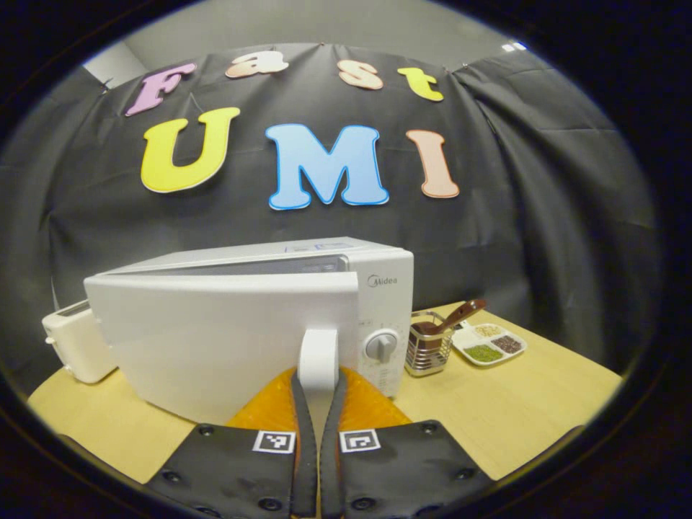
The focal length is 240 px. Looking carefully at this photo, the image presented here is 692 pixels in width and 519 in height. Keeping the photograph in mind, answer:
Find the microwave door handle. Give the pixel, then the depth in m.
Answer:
(317, 358), 0.119 m

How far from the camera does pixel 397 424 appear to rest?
2.88 inches

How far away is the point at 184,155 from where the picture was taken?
500 millimetres

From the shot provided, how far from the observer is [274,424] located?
70 mm

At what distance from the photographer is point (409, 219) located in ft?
2.401

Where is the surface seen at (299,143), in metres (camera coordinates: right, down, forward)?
(-0.129, -0.404, 0.609)

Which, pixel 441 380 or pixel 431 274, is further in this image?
pixel 431 274

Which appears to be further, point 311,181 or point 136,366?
point 311,181

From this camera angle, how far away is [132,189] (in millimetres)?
445

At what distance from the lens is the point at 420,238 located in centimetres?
74.2

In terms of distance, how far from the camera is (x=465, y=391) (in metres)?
0.311

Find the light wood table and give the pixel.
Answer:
[504,418]

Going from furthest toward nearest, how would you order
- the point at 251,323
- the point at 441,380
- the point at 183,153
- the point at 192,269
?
the point at 183,153 → the point at 441,380 → the point at 192,269 → the point at 251,323

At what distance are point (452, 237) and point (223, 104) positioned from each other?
3.134ft

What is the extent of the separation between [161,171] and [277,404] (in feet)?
2.444

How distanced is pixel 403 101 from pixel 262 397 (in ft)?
3.484

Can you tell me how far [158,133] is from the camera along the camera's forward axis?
17.92 inches

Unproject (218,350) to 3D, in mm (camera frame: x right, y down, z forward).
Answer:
(-92, 77, 138)

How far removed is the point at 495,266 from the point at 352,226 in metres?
0.636
